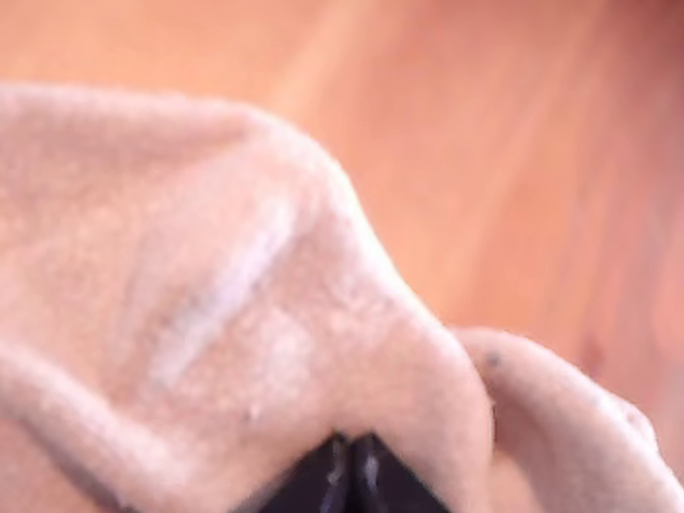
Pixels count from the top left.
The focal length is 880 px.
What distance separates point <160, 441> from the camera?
Approx. 109 mm.

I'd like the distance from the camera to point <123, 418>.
Approx. 108 mm.

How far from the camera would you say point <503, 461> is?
Approx. 131 mm.

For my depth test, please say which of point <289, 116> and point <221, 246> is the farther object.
Point <289, 116>.

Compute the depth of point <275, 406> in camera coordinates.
Approx. 115 mm.

